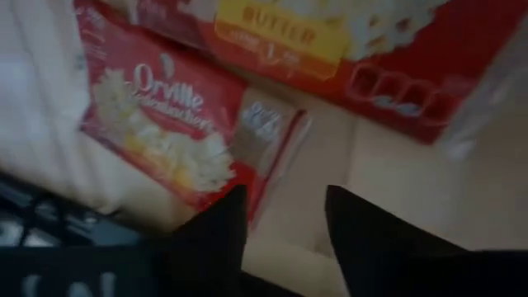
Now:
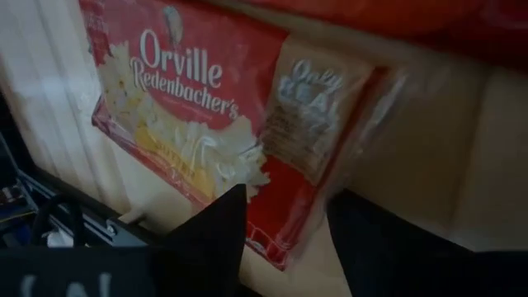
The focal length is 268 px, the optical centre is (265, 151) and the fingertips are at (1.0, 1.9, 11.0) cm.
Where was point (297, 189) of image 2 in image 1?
[253, 180]
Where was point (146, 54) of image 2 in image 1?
[140, 80]
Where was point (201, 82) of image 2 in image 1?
[186, 106]
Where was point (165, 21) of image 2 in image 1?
[160, 61]
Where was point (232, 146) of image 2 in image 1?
[208, 152]
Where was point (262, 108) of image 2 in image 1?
[231, 128]
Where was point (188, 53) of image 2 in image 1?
[176, 85]
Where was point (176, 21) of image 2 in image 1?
[169, 64]
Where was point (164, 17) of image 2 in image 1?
[159, 59]
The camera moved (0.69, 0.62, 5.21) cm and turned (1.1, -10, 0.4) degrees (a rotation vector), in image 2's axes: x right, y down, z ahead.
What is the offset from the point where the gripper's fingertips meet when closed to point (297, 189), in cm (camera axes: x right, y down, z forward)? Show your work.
Same point in image 1: (253, 180)
Lens distortion: small
Corrected for the turn = (253, 180) rotated by (-1.1, 10, -0.4) degrees = (300, 185)
Shift in y = 185 - 189 = -4 px, too small to triangulate
Depth by eye ≈ 9.8 cm
Right of the camera = (x - centre x) × depth / focal length = (297 - 265) × 9.8 / 268 = 1.2 cm
Down from the camera = (y - centre y) × depth / focal length = (189 - 151) × 9.8 / 268 = 1.4 cm
Offset = (right, down, depth) - fingertips = (1.2, 1.4, 9.8) - (1.0, 1.9, 11.0) = (0.2, -0.5, -1.2) cm
Between the fingers? yes
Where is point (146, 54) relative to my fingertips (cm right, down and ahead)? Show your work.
Same point in image 1: (140, 80)
Lens distortion: small
Corrected for the turn = (140, 80) rotated by (-1.1, 10, -0.4) degrees = (193, 90)
Shift in x = 193 - 146 = 47 px
Pixels from centre = 193 - 265 = -72 px
Depth = (focal length × move right - pixels from centre × move ahead) / shift = (268 × 0.69 - (-72) × 5.21) / 47 = (184.92 - (-375.12)) / 47 = 560.04 / 47 = 11.9 cm
Right of the camera = (x - centre x) × depth / focal length = (146 - 265) × 11.9 / 268 = -5.3 cm
Down from the camera = (y - centre y) × depth / focal length = (54 - 151) × 11.9 / 268 = -4.3 cm
Offset = (right, down, depth) - fingertips = (-5.3, -4.3, 11.9) - (1.0, 1.9, 11.0) = (-6.3, -6.2, 0.9) cm
Between the fingers? no
